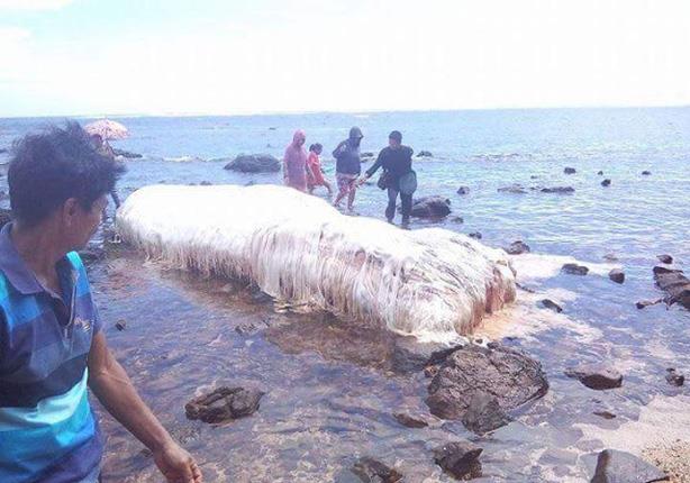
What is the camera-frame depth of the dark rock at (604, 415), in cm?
526.0
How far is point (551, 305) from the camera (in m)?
8.180
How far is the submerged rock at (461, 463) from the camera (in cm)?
442.6
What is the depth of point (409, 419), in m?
5.105
